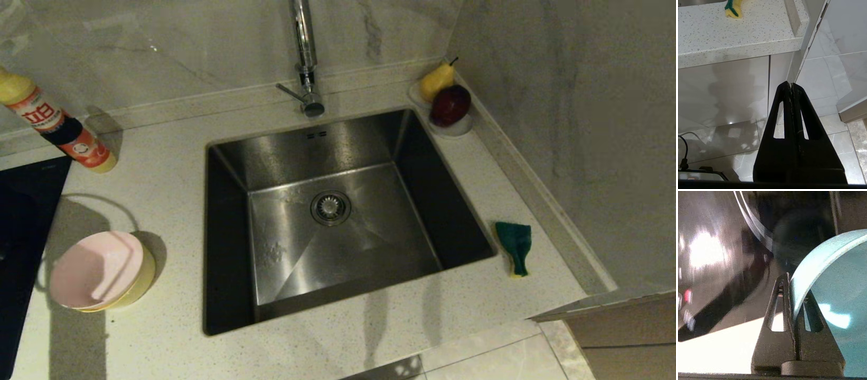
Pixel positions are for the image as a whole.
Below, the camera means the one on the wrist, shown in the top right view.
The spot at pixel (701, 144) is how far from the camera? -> 0.947 m.
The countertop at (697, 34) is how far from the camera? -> 0.290 m.
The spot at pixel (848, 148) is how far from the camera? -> 0.981 m.
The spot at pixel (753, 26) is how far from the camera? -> 0.300 m.
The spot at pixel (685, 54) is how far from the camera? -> 0.281 m.
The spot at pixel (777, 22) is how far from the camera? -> 0.305 m.
